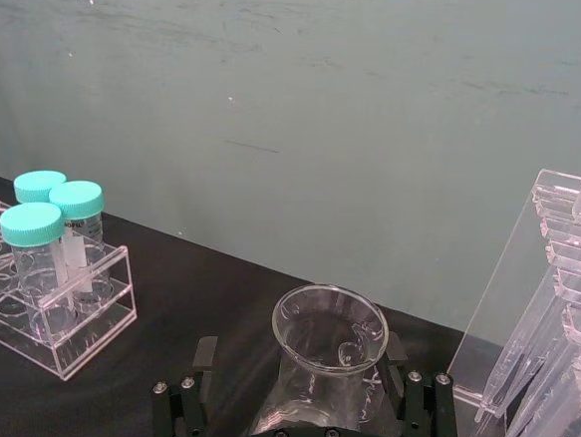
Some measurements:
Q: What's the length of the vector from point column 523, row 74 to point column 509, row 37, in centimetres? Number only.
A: 5.5
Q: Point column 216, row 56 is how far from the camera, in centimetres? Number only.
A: 71.9
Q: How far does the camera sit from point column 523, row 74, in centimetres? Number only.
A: 55.3
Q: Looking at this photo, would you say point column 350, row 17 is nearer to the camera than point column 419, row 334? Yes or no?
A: No
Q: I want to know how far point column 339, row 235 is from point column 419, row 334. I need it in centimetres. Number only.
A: 46.5
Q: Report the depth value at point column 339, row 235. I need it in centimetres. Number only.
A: 81.3
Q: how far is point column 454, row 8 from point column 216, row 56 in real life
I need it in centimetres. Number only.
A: 40.7
